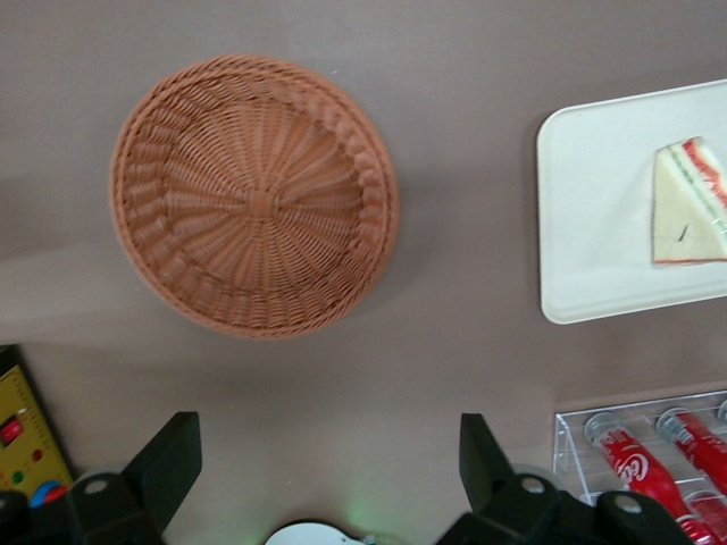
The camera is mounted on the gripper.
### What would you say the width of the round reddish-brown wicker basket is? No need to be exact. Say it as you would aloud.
Two hundred eighty-eight millimetres.

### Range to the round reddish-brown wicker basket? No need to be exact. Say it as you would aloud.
Four hundred ninety-one millimetres.

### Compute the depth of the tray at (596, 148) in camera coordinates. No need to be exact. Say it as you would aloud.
Four hundred ninety-seven millimetres.

